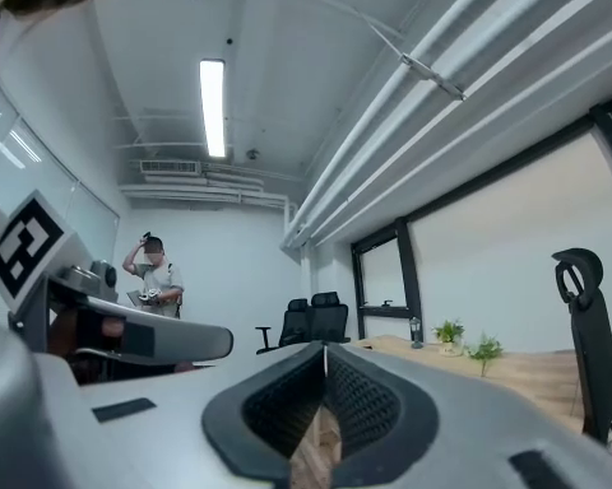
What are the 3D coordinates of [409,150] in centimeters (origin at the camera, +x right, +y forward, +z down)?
(69.0, 111.1, -64.2)

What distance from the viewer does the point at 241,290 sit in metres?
2.883

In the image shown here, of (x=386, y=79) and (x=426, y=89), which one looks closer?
(x=426, y=89)

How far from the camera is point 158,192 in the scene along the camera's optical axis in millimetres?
2488

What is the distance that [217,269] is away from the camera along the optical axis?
2.859 m

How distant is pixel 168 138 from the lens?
2252mm

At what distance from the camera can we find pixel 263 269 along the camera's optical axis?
3.093 m

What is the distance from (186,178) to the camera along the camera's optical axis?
2.567 m

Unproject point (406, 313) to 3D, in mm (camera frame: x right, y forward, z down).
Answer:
(913, 1558, 644)

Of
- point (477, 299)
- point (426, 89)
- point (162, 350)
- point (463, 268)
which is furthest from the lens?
point (463, 268)

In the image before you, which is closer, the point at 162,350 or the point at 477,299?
the point at 162,350

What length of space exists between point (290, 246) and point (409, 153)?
240.8 centimetres

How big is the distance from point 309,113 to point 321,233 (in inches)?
63.29

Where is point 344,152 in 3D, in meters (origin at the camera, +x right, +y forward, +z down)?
(0.239, 1.135, -0.591)

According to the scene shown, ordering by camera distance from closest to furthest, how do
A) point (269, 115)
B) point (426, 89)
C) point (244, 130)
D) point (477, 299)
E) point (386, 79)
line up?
1. point (426, 89)
2. point (477, 299)
3. point (386, 79)
4. point (269, 115)
5. point (244, 130)

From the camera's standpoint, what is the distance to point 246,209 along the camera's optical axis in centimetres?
329.0

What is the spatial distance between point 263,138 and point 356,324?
110.05 inches

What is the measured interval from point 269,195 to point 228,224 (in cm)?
83.9

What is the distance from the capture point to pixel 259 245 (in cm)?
318.7

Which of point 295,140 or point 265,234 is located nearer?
point 295,140

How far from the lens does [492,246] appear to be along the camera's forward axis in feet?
2.968

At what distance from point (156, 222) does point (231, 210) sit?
1.256 metres

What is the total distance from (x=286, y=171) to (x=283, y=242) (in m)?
1.252
